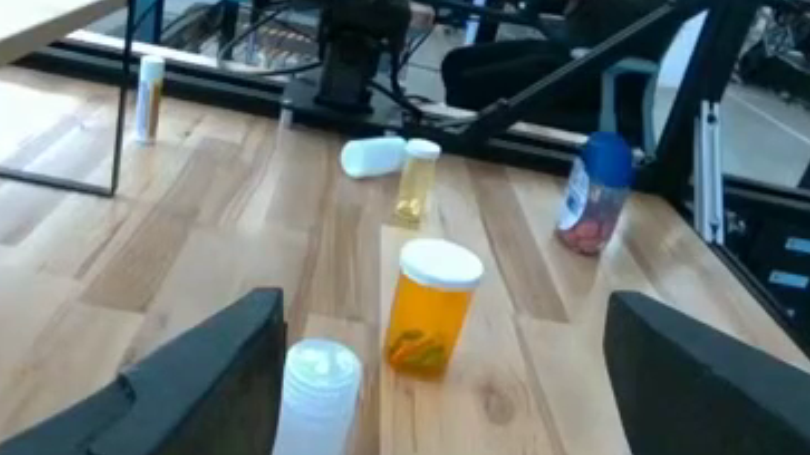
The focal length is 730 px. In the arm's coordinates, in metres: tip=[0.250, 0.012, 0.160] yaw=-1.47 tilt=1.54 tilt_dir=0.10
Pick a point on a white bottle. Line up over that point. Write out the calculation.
White bottle: at (317, 375)
Going straight down, the gripper lands: below the image
Error right in the image ≈ -0.017 m
Error up in the image ≈ 0.147 m
Image right, in the arm's axes = (cos(yaw), sin(yaw)) = (cos(-1.47), sin(-1.47)) = (0.101, -0.995)
Image up, in the arm's axes = (-sin(yaw), cos(yaw)) = (0.995, 0.101)
Move = error right × image right + error up × image up = -0.017 × (0.101, -0.995) + 0.147 × (0.995, 0.101) = (0.145, 0.032) m
Goal = tip + move = (0.250, 0.012) + (0.145, 0.032) = (0.395, 0.044) m
Length of the move = √(0.145² + 0.032²) = 0.148 m
Lined up before moving (within 0.02 m)? 0.148 ≥ 0.02, so no
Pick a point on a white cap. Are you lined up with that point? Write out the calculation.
White cap: at (442, 264)
Going straight down, the gripper lands: below the image
Error right in the image ≈ 0.037 m
Error up in the image ≈ 0.251 m
Image right, in the arm's axes = (cos(yaw), sin(yaw)) = (cos(-1.47), sin(-1.47)) = (0.101, -0.995)
Image up, in the arm's axes = (-sin(yaw), cos(yaw)) = (0.995, 0.101)
Move = error right × image right + error up × image up = 0.037 × (0.101, -0.995) + 0.251 × (0.995, 0.101) = (0.253, -0.011) m
Goal = tip + move = (0.250, 0.012) + (0.253, -0.011) = (0.503, 0.001) m
Length of the move = √(0.253² + (-0.011)²) = 0.253 m
Lined up (within 0.02 m)? 0.253 ≥ 0.02, so no
